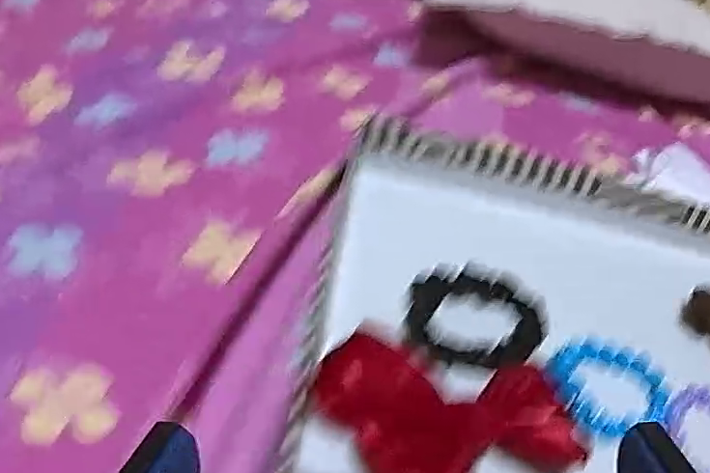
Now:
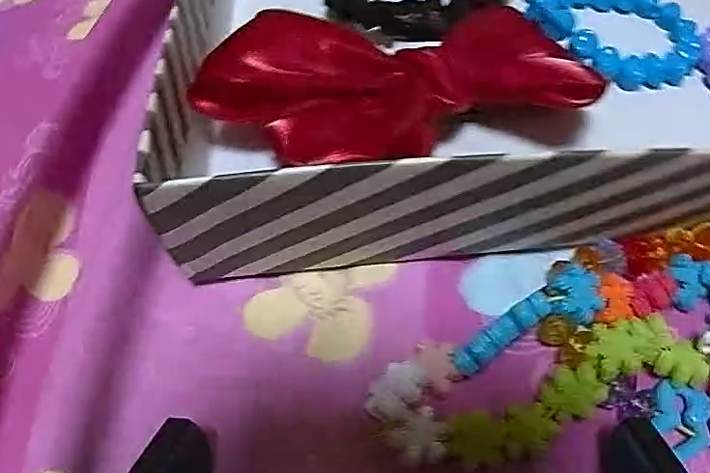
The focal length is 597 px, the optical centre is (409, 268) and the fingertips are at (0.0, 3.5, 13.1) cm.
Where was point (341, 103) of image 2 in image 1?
[408, 427]
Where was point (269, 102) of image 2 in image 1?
[359, 411]
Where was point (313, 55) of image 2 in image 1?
[393, 385]
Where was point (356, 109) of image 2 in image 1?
[417, 435]
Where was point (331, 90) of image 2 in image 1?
[402, 415]
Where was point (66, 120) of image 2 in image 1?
[202, 370]
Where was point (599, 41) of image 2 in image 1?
[594, 402]
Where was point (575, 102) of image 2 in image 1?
[565, 465]
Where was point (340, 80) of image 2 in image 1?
[409, 411]
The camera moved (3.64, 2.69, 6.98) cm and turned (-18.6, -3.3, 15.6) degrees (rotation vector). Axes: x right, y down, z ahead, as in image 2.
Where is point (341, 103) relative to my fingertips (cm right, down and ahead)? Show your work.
Match in image 1: (408, 427)
Lens distortion: too large to triangulate
Depth ≈ 14.3 cm
Right of the camera ≈ -1.7 cm
Down from the camera ≈ -4.1 cm
Offset = (right, down, depth) − fingertips = (-1.7, -4.1, 14.3) − (0.0, 3.5, 13.1) = (-1.7, -7.6, 1.2) cm
If I closed now, would that point be between the fingertips? no
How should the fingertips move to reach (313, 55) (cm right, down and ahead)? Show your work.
Match in image 1: (393, 385)
Lens distortion: too large to triangulate
Depth ≈ 14.7 cm
Right of the camera ≈ -2.5 cm
Down from the camera ≈ -5.5 cm
Offset = (right, down, depth) − fingertips = (-2.5, -5.5, 14.7) − (0.0, 3.5, 13.1) = (-2.5, -9.0, 1.6) cm
If I closed now, would that point be between the fingertips? no
